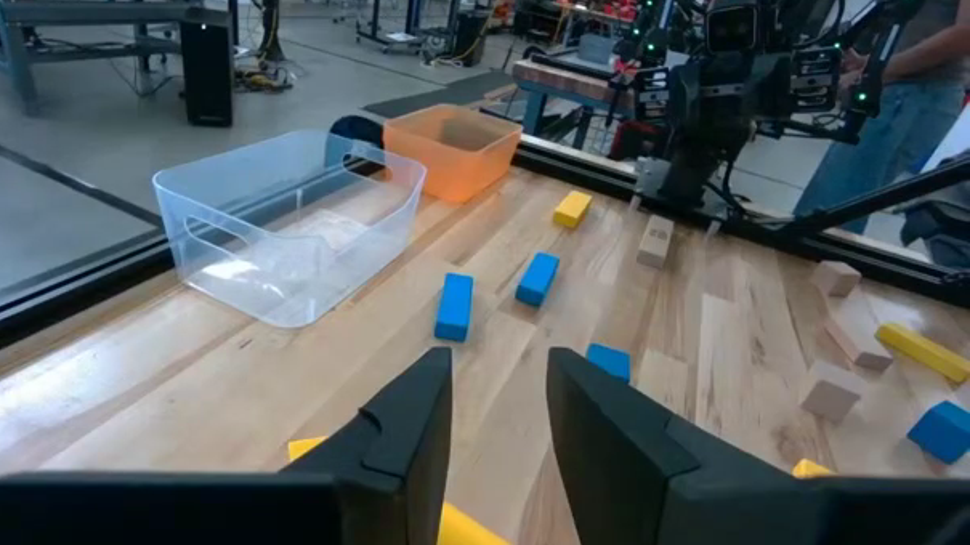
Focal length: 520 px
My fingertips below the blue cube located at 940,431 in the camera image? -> no
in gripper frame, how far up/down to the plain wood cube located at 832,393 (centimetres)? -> down by 15.7 cm
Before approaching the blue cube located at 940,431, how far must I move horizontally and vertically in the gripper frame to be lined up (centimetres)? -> right by 34.4 cm, down by 17.8 cm
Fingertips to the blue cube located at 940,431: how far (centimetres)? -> 44.8 cm
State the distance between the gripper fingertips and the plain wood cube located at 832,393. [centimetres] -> 39.8 cm
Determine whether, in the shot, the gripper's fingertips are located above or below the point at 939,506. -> above
